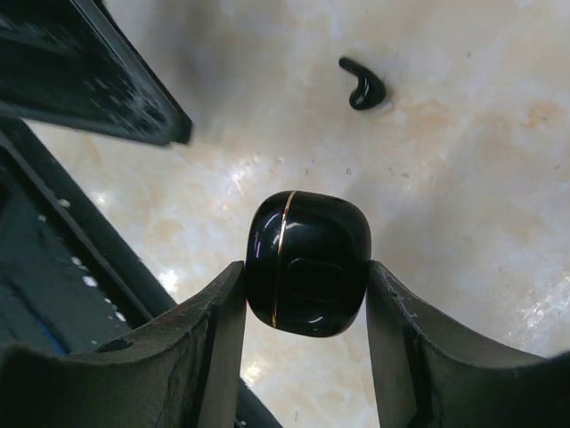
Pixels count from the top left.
estimated depth of point 72,112: 119mm
depth at point 558,53: 153mm
further back: point 553,67 or point 316,231: Point 553,67
depth to point 533,202: 160mm
